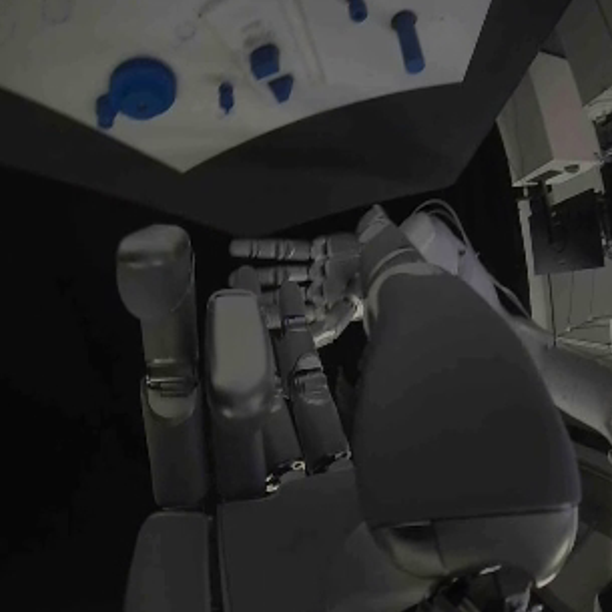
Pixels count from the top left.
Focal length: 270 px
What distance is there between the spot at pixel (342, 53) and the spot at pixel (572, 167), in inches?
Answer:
64.3 inches.
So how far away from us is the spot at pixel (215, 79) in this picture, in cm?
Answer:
21.6 centimetres.
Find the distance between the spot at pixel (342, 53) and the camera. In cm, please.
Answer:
20.7 centimetres.
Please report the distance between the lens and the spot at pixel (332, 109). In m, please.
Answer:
0.298 metres.
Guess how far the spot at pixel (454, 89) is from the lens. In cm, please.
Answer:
26.4 centimetres.
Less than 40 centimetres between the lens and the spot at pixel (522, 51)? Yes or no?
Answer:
Yes.
